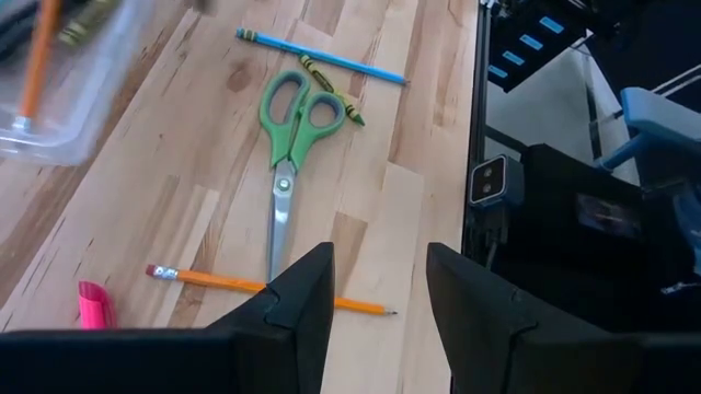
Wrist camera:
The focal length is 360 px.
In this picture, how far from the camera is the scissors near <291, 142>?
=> 31.0 centimetres
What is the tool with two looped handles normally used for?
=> Cutting paper and similar materials
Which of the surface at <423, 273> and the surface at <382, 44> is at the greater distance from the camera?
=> the surface at <382, 44>
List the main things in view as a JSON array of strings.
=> ["scissors", "orange pencil", "blue pencil-like stick", "green crayon", "pink object", "clear plastic container", "wooden tabletop", "black gripper fingers"]
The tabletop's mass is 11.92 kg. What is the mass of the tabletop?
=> The tabletop's mass is 11.92 kg.
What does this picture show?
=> A robot gripper is over a wooden tabletop with scissors, a pencil, crayons, a pink object and a clear plastic container on it.
